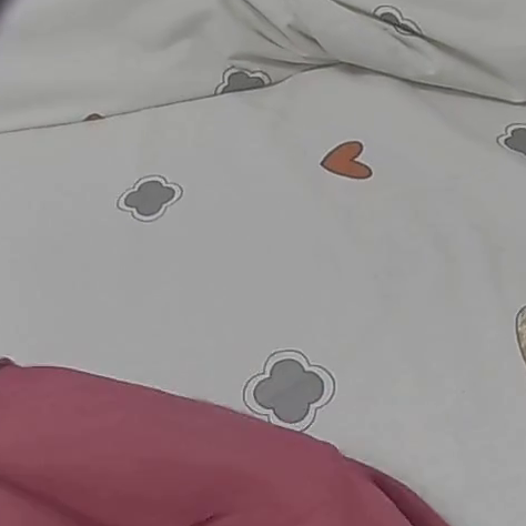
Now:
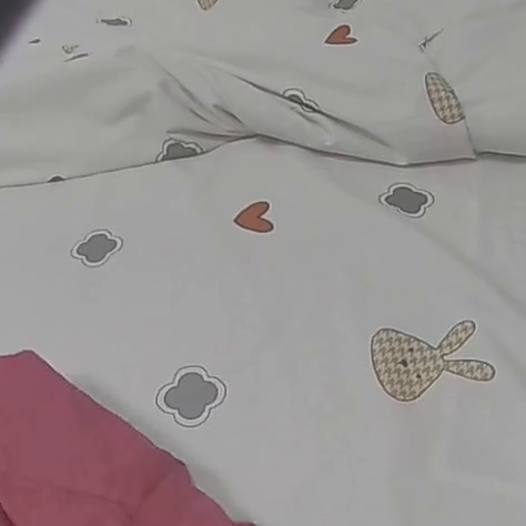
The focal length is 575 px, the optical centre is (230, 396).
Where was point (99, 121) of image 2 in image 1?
[144, 47]
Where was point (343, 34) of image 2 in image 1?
out of view
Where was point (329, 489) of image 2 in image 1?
[480, 521]
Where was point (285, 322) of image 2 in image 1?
[403, 294]
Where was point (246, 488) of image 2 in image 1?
hidden
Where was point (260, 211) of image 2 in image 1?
[352, 153]
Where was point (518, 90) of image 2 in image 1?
out of view
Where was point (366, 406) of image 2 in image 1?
[518, 408]
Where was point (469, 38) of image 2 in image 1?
out of view
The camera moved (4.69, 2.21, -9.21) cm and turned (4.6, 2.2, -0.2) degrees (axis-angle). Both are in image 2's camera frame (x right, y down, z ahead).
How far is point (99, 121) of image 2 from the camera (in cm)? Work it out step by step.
Match in image 1: (144, 47)
Lens distortion: too large to triangulate
Estimated depth ≈ 56.7 cm
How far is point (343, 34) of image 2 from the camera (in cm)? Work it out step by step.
Match in image 1: out of view, so can't triangulate
Estimated depth ≈ 58.3 cm
